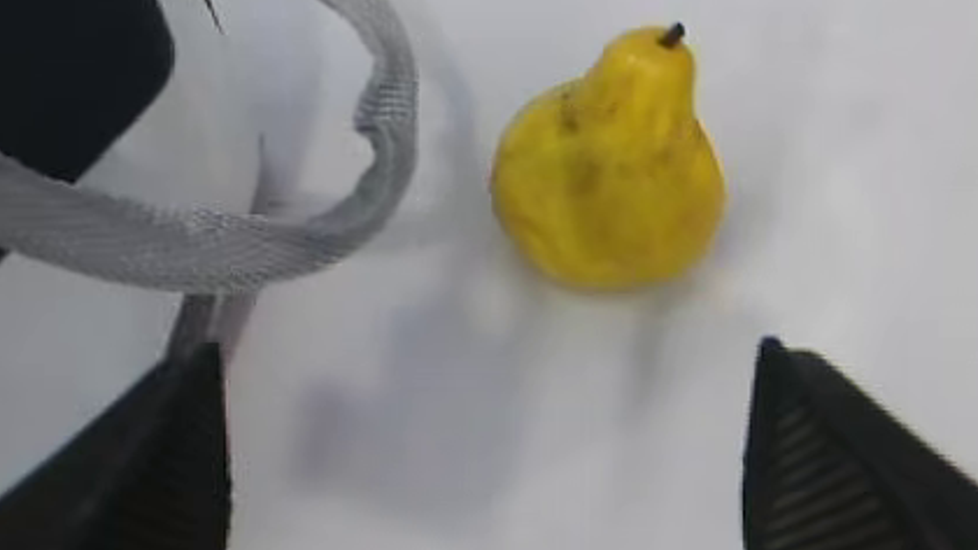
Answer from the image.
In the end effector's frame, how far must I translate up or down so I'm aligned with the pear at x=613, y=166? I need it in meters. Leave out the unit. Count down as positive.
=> 0.061
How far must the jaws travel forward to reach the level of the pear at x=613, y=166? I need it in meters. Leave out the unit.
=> 0.209
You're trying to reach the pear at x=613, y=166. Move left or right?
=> right
